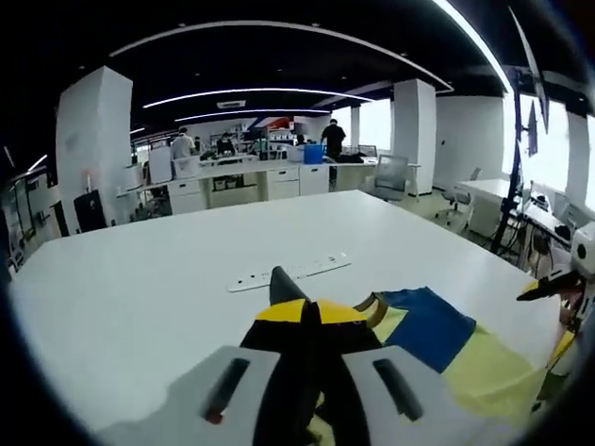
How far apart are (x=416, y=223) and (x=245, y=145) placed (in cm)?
545.2

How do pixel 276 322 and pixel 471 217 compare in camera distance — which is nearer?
pixel 276 322

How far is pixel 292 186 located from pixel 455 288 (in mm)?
2122

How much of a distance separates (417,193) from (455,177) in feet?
3.993

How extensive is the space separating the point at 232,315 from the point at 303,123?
6091 mm

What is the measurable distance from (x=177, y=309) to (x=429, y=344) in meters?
0.479

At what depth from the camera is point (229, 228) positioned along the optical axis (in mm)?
692

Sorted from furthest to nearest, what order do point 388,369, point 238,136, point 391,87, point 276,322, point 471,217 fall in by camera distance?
point 238,136 > point 391,87 > point 471,217 > point 276,322 > point 388,369

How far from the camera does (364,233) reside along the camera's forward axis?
610 millimetres

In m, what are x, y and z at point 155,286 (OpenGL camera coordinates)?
(-0.366, -0.162, -0.396)

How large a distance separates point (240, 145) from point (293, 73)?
256.4cm

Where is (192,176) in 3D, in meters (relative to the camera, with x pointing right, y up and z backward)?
(-1.182, 0.509, -1.979)

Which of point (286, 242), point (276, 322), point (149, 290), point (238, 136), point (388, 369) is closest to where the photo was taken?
point (388, 369)

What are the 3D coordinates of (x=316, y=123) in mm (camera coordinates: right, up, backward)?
(554, 3039, -5579)

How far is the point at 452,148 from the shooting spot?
126.03 inches

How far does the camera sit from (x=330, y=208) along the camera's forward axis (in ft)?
2.741

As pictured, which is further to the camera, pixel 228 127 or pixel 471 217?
pixel 228 127

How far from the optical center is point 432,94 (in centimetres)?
285.4

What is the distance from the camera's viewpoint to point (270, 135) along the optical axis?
5.155 meters

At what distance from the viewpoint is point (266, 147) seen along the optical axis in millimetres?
5114

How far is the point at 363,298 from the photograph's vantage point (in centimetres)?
36.0

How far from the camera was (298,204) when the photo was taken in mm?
906

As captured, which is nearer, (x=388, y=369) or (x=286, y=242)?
(x=388, y=369)
